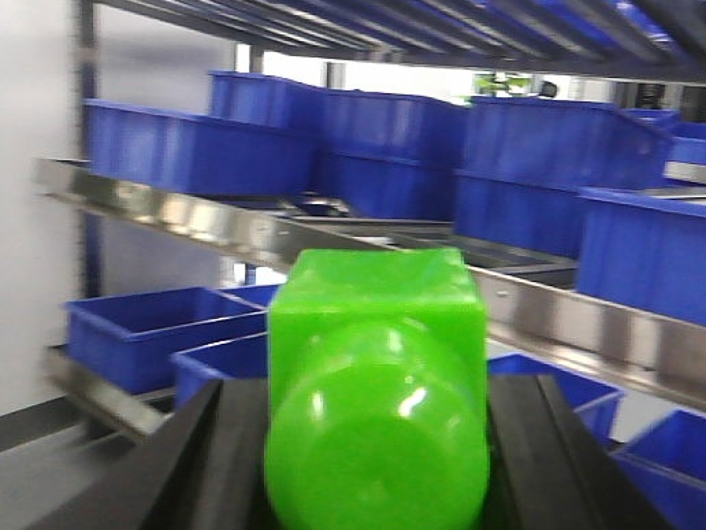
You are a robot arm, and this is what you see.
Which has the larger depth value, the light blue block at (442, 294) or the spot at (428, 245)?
Can't see any light blue block
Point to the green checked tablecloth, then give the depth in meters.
Green checked tablecloth not found
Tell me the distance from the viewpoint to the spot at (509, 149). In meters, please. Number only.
1.38
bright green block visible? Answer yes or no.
Yes
